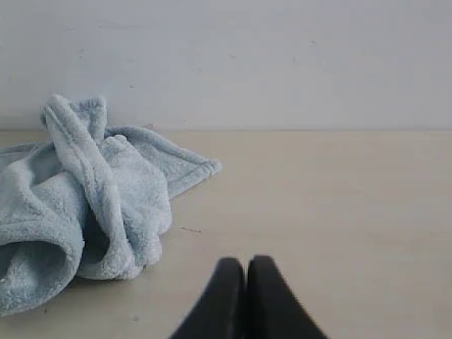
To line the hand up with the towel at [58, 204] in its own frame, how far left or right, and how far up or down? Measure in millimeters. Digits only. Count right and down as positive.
(-141, 93)

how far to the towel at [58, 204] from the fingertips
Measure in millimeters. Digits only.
300

